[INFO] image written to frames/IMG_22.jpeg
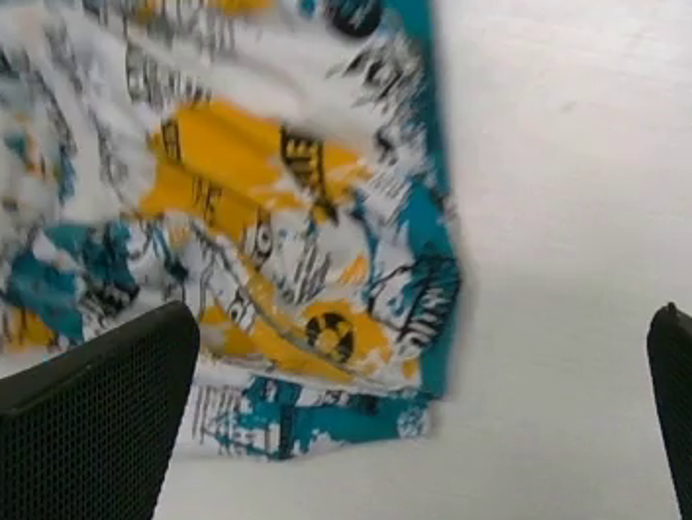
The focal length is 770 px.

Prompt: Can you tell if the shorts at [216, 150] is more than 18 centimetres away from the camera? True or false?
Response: True.

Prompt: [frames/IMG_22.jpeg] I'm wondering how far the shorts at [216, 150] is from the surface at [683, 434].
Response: Roughly 31.9 centimetres in a straight line.

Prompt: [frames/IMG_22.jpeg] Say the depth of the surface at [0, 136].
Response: 46.4 centimetres.

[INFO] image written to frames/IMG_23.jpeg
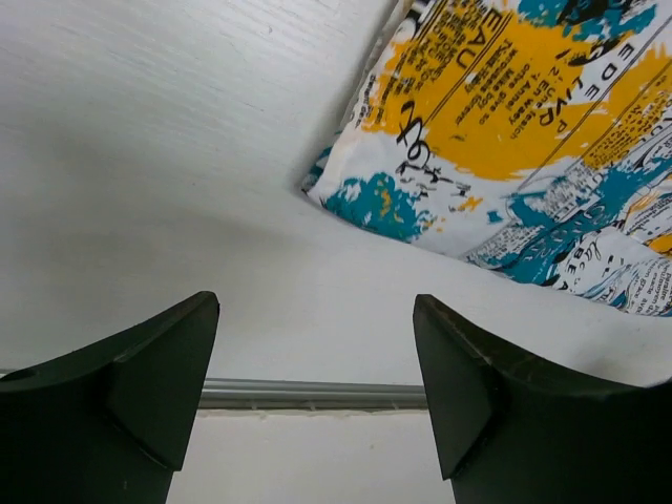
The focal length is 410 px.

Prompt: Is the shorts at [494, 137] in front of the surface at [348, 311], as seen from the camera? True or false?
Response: True.

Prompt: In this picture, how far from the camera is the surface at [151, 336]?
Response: Estimated at 10.0 centimetres.

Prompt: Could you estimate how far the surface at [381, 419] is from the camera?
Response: The depth is 37.3 centimetres.

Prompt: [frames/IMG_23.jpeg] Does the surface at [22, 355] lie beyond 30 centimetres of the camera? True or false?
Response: False.

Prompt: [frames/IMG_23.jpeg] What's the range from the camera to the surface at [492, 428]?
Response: Approximately 7.7 centimetres.

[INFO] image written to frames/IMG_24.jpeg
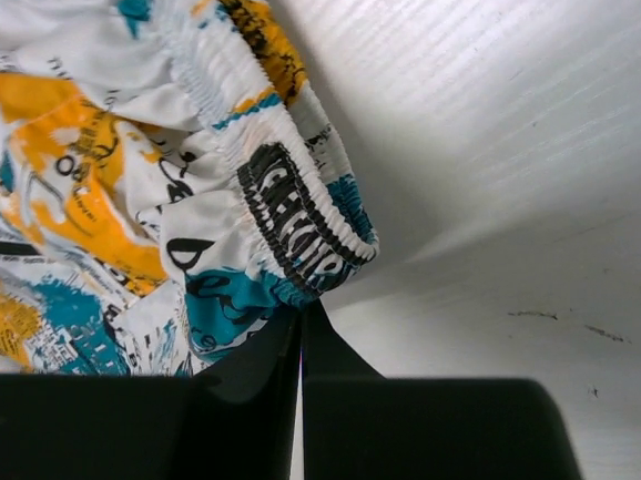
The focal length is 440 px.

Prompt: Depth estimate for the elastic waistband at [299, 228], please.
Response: The depth is 13.1 centimetres.

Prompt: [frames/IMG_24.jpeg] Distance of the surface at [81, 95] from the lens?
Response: Roughly 17.9 centimetres from the viewpoint.

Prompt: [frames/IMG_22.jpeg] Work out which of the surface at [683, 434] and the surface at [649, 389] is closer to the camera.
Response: The surface at [683, 434] is closer.

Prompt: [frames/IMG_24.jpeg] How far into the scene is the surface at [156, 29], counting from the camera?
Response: It's 15.3 centimetres away.

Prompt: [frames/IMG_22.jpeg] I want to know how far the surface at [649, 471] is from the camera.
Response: I'd say 36.6 centimetres.

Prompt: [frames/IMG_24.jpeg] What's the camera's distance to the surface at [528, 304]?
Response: The surface at [528, 304] sits about 15.2 centimetres away.

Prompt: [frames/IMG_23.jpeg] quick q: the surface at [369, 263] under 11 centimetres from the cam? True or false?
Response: False.

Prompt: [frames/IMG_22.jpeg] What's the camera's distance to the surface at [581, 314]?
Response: I'd estimate 37.3 centimetres.

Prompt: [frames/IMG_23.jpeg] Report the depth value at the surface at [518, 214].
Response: I'd say 24.8 centimetres.

